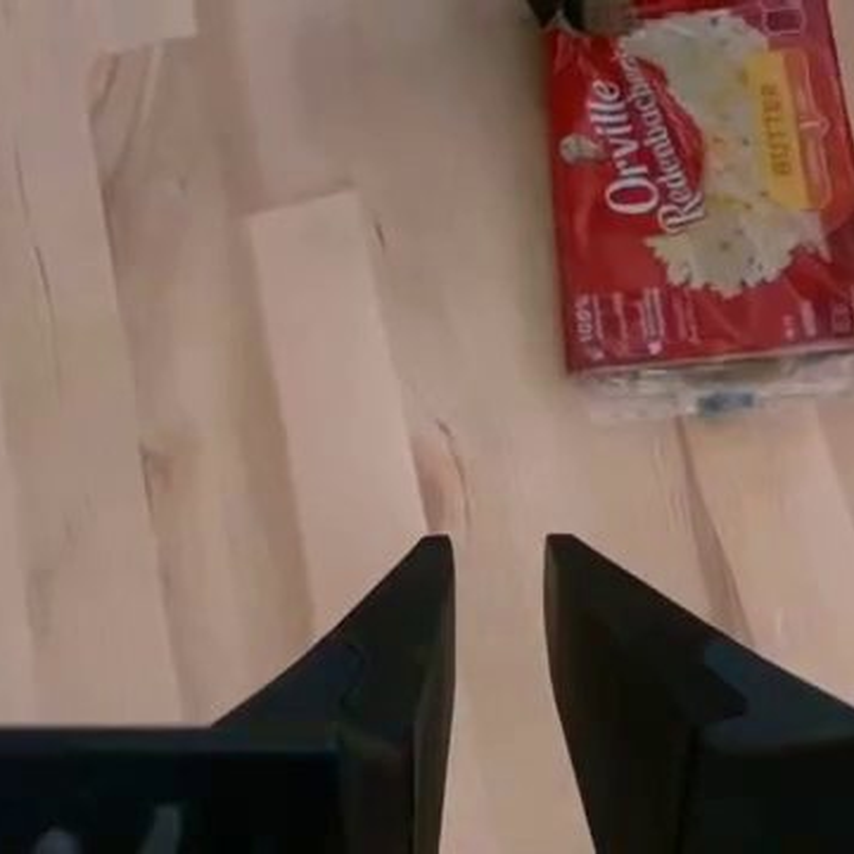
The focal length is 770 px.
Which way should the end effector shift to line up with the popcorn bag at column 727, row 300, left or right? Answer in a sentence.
In the photo, the popcorn bag at column 727, row 300 is found to the right of the gripper.
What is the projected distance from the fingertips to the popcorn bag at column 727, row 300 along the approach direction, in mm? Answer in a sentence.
In the gripper's forward direction, the gap from the tips to the popcorn bag at column 727, row 300 measures 152mm.
